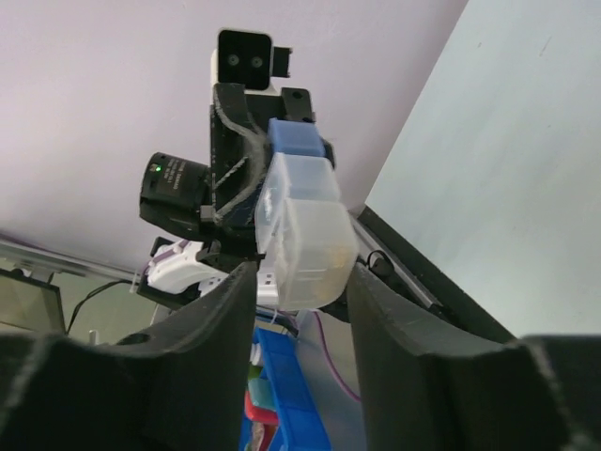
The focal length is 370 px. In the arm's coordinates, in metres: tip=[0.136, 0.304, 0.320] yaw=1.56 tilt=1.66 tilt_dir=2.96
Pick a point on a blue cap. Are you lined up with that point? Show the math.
Blue cap: pixel (294, 141)
Spot straight below the gripper: (301, 269)
Offset right in the picture ≈ 0.031 m
Offset up in the picture ≈ 0.042 m
Picture right, in the arm's axes = (cos(yaw), sin(yaw)) = (cos(1.56), sin(1.56)) = (0.011, 1.000)
Picture up, in the arm's axes = (-sin(yaw), cos(yaw)) = (-1.000, 0.011)
Move = offset right × picture right + offset up × picture up = 0.031 × (0.011, 1.000) + 0.042 × (-1.000, 0.011) = (-0.042, 0.031) m
New position = tip + move = (0.136, 0.304) + (-0.042, 0.031) = (0.094, 0.335) m
Distance to move = √((-0.042)² + 0.031²) = 0.052 m
Lined up (within 0.02 m)? 0.052 ≥ 0.02, so no
